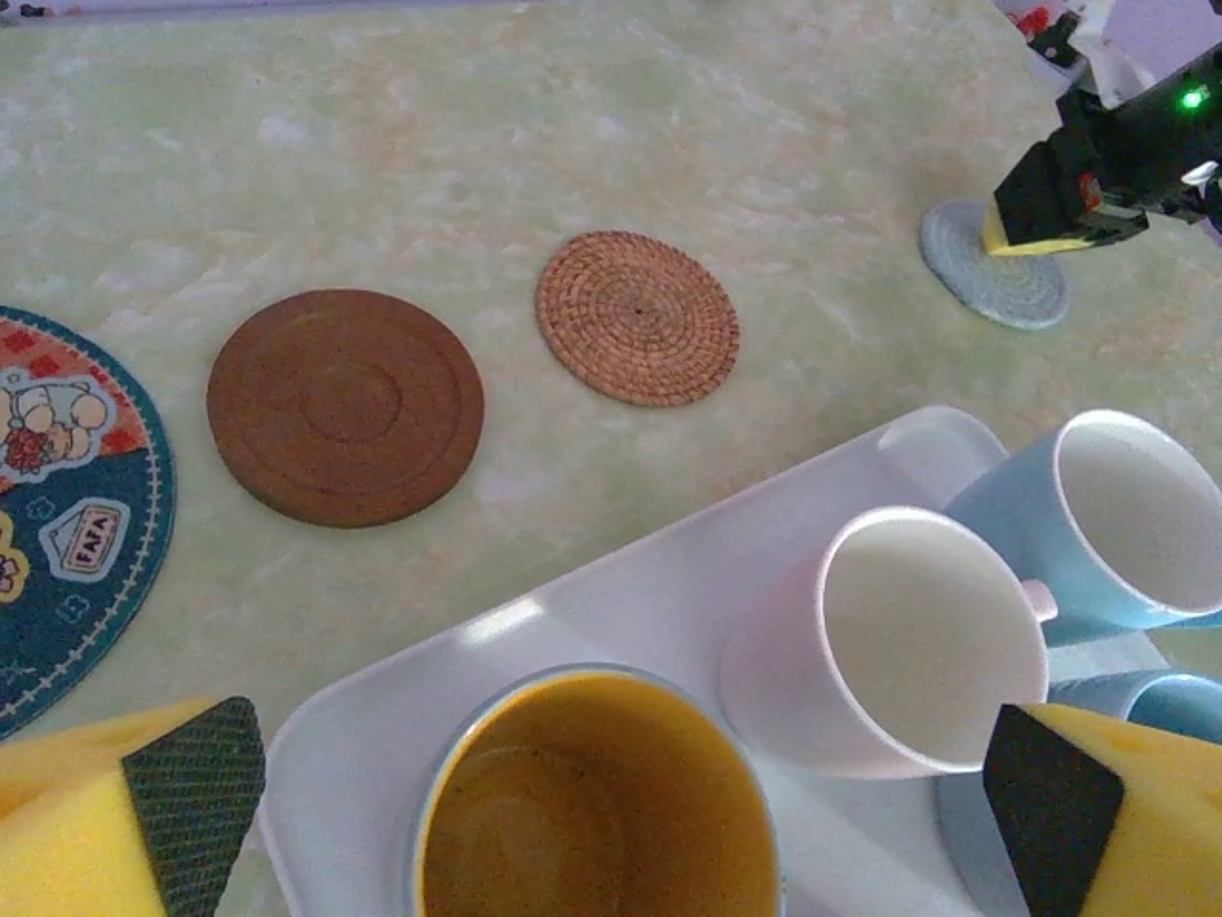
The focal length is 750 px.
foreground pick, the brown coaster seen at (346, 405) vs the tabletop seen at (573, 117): the brown coaster
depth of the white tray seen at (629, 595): 312 mm
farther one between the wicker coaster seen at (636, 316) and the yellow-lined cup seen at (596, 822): the wicker coaster
